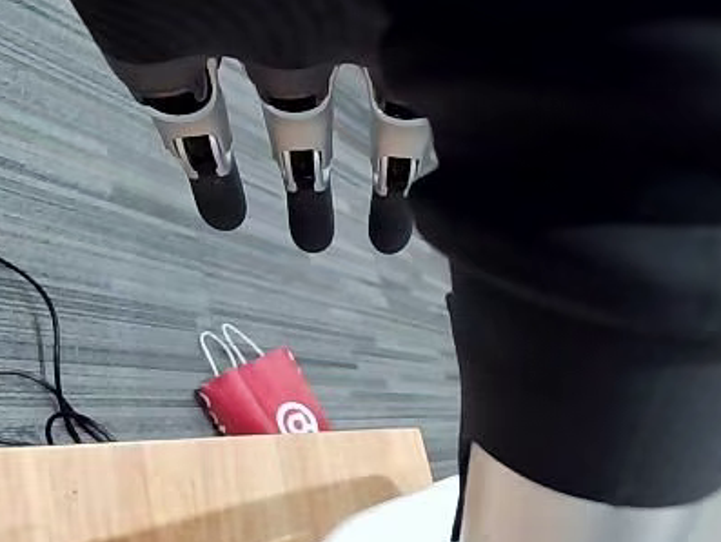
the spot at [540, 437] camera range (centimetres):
5.7
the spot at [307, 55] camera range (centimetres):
8.1
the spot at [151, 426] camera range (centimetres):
78.5
